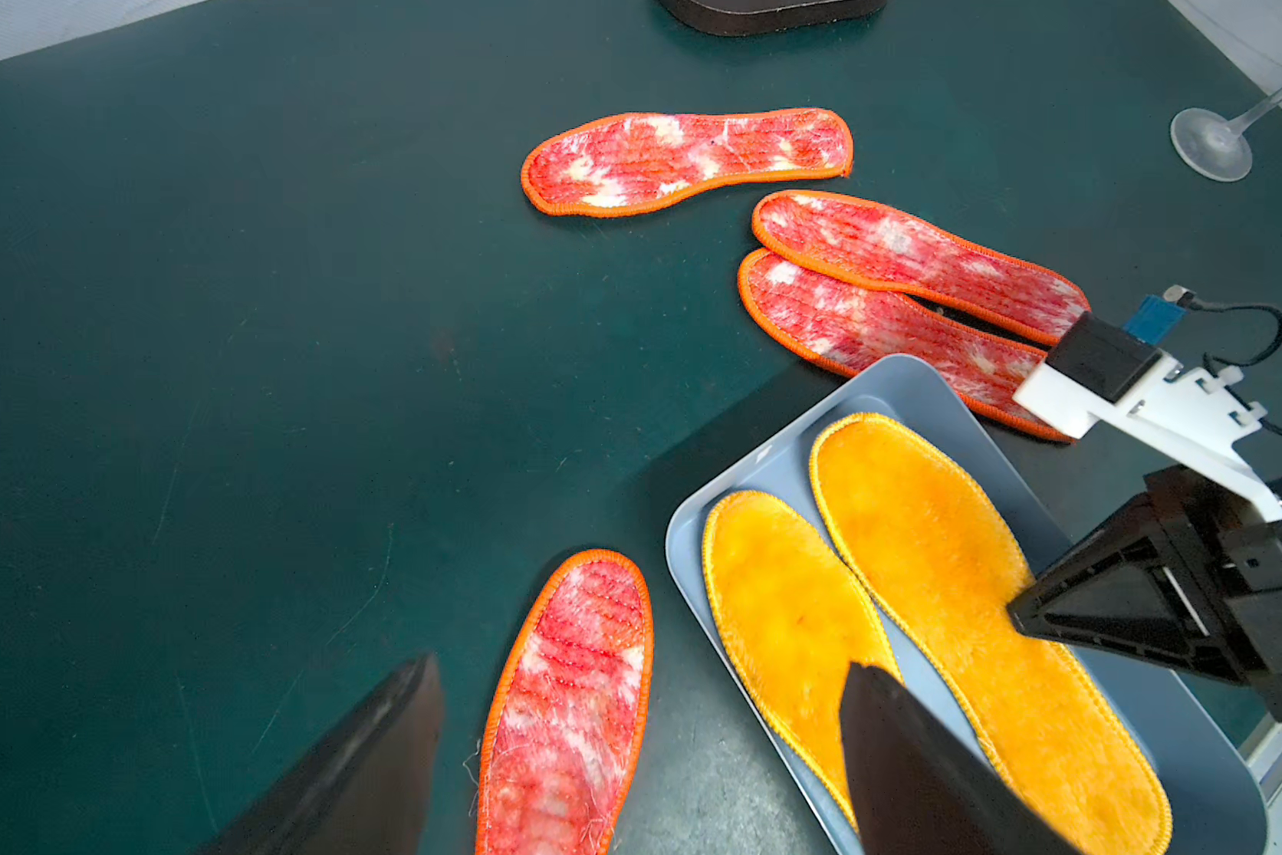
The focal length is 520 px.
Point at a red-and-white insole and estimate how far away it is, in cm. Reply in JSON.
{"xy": [567, 715], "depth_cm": 24.8}
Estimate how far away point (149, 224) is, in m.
0.305
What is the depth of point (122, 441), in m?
0.268
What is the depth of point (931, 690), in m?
0.273
